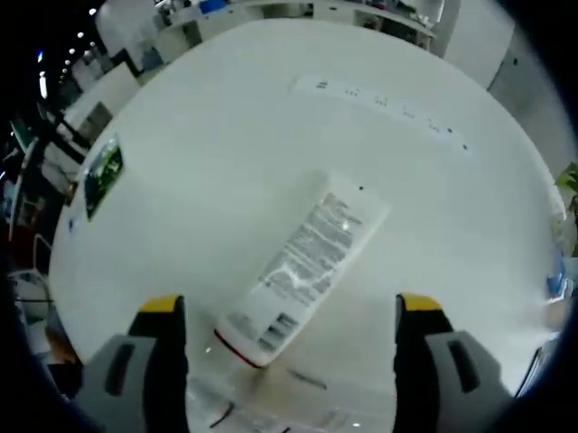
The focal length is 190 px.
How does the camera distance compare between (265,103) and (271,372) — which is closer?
(271,372)

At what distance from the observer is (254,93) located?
0.22 meters

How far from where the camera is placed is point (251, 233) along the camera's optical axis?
0.15 meters

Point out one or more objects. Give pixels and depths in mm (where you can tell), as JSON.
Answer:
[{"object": "white table", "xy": [208, 153], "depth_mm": 181}, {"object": "white skincare tube", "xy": [302, 271]}]

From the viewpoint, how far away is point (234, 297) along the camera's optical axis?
13.0 centimetres

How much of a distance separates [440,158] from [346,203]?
0.15m

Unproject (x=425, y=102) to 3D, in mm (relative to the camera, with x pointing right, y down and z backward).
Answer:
(219, -182, -206)

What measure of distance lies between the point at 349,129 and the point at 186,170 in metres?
0.18

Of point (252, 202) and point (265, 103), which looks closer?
point (252, 202)

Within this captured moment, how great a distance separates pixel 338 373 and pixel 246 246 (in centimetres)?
12.7

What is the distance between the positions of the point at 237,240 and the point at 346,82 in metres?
0.26

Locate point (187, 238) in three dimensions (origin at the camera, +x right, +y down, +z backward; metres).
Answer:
(-0.091, 0.021, -0.149)

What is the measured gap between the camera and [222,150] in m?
0.18

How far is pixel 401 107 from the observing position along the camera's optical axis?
19.7 centimetres

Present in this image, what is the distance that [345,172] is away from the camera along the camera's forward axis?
0.533 ft

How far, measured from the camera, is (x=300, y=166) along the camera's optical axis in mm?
167

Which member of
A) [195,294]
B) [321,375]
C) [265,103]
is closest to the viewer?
[321,375]

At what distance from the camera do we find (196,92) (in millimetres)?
236
